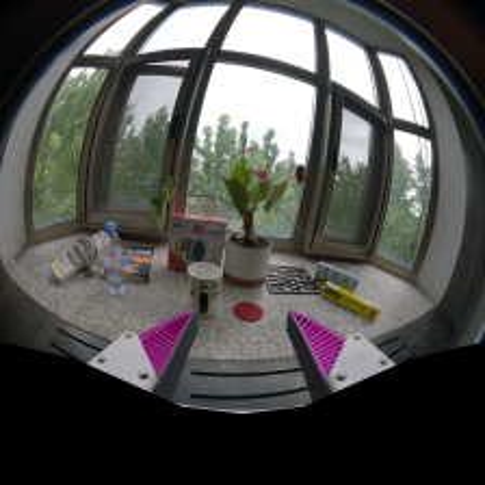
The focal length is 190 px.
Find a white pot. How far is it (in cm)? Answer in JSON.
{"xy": [247, 256], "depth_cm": 62.8}
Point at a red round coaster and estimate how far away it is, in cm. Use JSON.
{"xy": [250, 312], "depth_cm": 52.9}
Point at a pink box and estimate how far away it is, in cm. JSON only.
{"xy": [195, 239], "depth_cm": 66.5}
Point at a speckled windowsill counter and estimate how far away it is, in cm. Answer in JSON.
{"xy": [87, 299], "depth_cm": 39.2}
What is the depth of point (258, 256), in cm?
63.5
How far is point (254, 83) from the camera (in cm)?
78.2
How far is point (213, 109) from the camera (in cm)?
81.2
